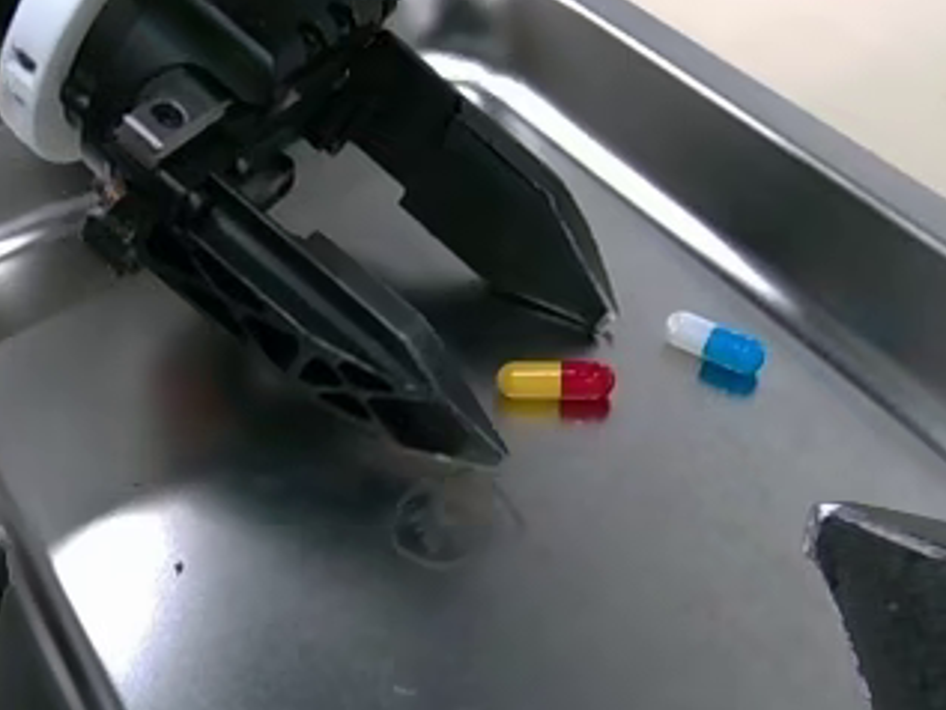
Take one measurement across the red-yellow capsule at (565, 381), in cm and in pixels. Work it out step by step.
True size ≈ 2.2 cm
Edges: (499, 381), (613, 381)
Size in pixels = 613 - 499 = 114 px
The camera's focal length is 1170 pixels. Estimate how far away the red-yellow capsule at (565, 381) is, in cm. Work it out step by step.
Depth = focal length · true size / size in pixels = 1170 · 2.2 / 114 = 22.6 cm
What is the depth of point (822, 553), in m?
0.097
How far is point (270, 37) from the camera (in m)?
0.214
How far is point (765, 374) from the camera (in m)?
0.231
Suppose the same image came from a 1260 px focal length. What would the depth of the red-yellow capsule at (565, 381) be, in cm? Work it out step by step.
Depth = focal length · true size / size in pixels = 1260 · 2.2 / 114 = 24.3 cm
